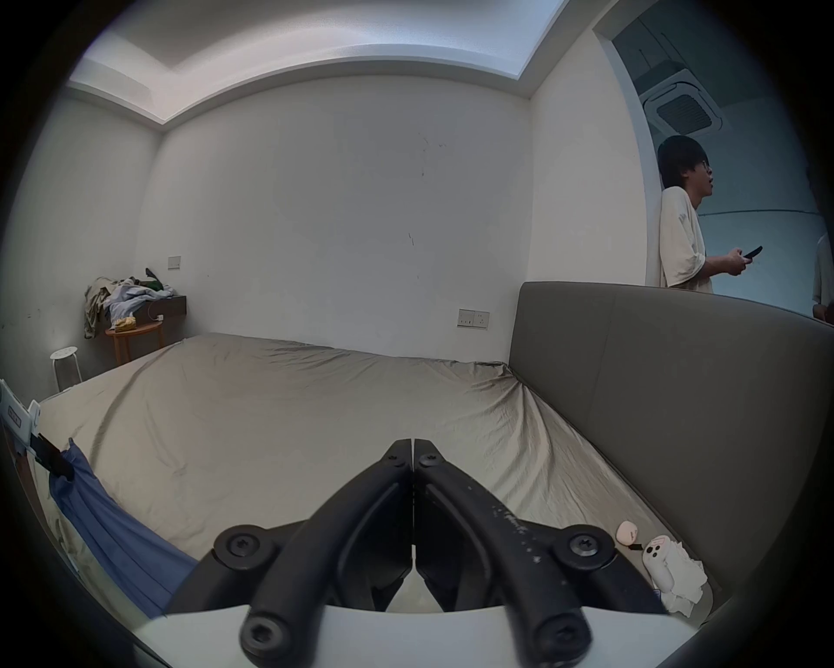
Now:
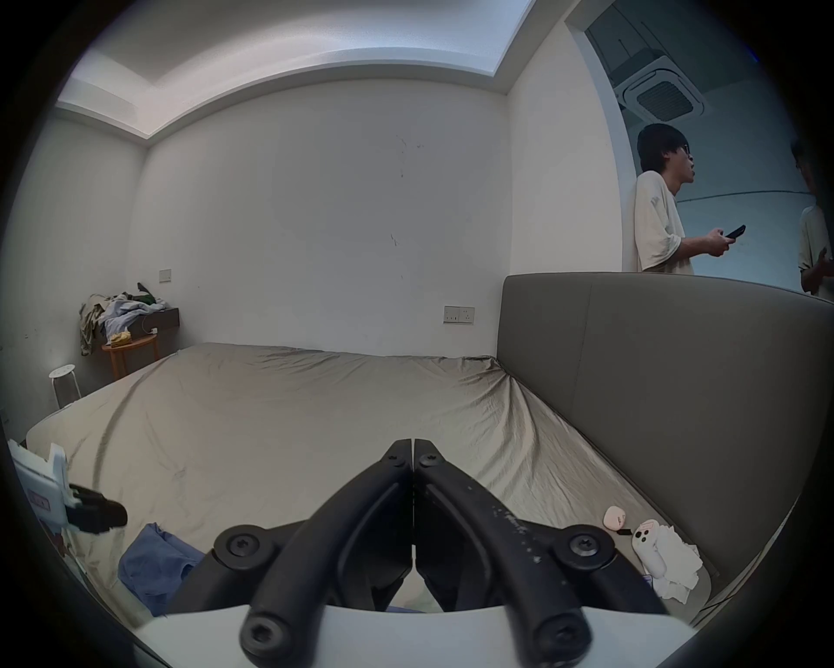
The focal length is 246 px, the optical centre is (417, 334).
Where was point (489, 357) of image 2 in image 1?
[501, 363]
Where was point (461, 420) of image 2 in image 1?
[476, 428]
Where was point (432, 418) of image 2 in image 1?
[446, 424]
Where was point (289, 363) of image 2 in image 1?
[297, 359]
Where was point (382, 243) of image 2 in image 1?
[399, 241]
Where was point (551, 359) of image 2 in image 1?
[568, 369]
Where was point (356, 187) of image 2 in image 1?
[376, 183]
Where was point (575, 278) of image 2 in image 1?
[598, 289]
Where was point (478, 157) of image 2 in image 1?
[500, 160]
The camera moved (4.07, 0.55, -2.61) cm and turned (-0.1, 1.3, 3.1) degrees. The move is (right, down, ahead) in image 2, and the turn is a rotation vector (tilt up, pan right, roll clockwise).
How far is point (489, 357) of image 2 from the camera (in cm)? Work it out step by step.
In image 1: (501, 363)
Lens distortion: small
Without the rotation = (501, 363) rotated by (0.1, -1.3, -3.1) degrees = (496, 358)
Disparity in x = 496 - 489 = 7 px, too small to triangulate
Depth: about 142.9 cm
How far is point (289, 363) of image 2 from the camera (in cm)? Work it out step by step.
In image 1: (297, 359)
Lens distortion: too large to triangulate
Depth: about 112.1 cm
